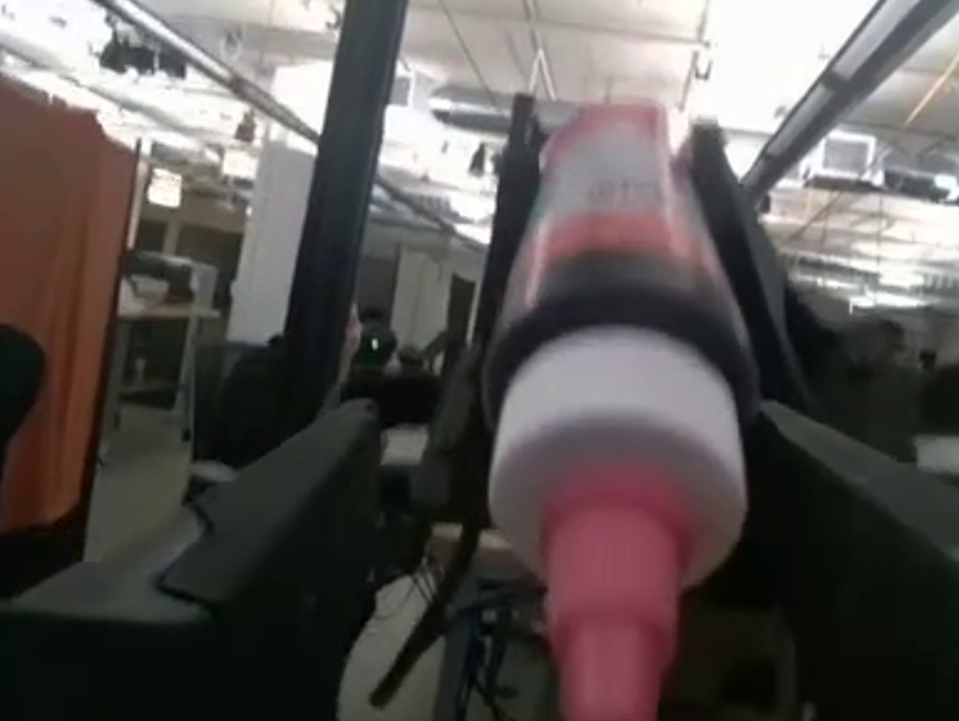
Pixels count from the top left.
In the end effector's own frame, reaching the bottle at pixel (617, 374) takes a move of 0.003 m right, 0.017 m up and 0.014 m back.
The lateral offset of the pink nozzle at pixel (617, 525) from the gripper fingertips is 0.002 m right.
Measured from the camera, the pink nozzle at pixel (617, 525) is 0.082 m away.
